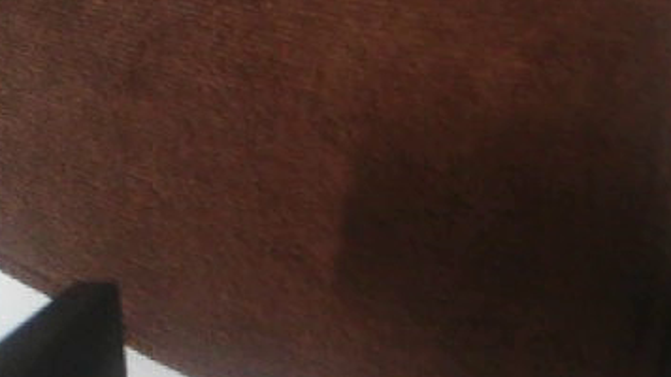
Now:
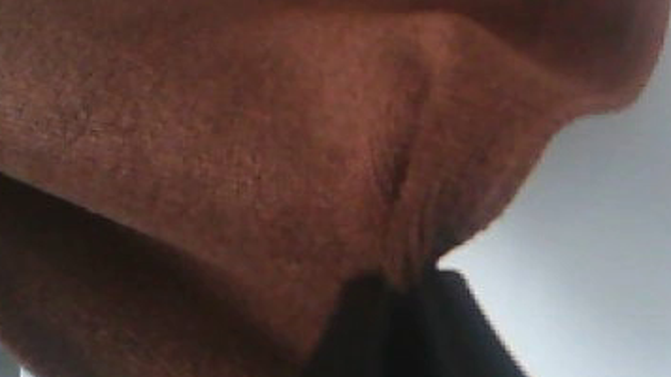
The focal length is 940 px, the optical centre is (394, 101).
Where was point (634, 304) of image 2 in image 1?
out of view
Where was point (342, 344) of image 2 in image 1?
on the gripper
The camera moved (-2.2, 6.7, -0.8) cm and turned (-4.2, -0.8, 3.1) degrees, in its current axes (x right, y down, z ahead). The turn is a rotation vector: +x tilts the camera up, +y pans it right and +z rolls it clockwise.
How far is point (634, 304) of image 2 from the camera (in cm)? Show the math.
Same point in image 1: out of view, so can't triangulate
Depth by eye ≈ 16.9 cm
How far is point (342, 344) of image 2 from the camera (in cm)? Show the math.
Same point in image 1: it moves with the camera, so can't triangulate
Depth by eye ≈ 9.7 cm
